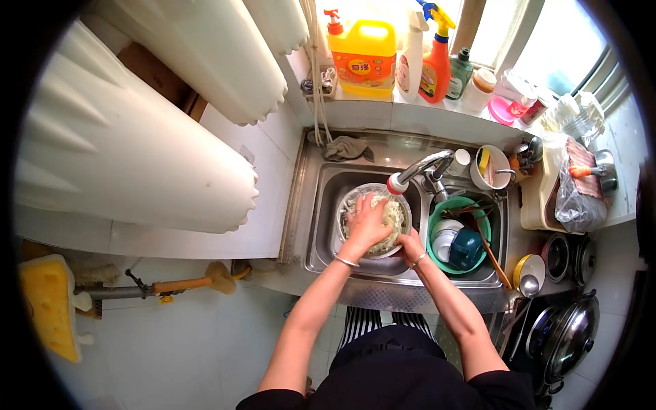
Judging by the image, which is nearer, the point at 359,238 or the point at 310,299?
the point at 310,299

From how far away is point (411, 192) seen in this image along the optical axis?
27.20 inches

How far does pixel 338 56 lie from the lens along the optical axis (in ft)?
1.24

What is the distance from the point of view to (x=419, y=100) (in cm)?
47.7

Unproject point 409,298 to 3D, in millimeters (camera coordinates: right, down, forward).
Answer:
(228, 270, 570)

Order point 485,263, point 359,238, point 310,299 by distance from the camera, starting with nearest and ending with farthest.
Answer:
point 310,299
point 359,238
point 485,263

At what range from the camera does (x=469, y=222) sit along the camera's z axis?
677 millimetres

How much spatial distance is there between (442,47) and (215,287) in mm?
743

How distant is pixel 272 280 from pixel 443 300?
1.969 feet

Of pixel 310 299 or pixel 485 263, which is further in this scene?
pixel 485 263

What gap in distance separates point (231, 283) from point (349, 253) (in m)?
0.31

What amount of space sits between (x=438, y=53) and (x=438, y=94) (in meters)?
0.13

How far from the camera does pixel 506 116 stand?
410mm

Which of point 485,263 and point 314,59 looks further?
point 485,263

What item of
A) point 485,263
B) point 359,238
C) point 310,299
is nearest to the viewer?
point 310,299

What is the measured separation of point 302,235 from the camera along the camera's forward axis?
667 millimetres

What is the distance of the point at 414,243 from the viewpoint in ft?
1.51

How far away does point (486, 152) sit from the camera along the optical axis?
0.51m

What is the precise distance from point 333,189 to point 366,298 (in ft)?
1.25

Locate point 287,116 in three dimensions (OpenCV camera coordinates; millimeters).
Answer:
(-137, -273, 560)

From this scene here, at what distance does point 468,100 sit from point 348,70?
345mm

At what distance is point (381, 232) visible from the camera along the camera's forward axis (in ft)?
1.46

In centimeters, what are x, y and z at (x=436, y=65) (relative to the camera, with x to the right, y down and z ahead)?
(23.0, -32.6, 34.8)
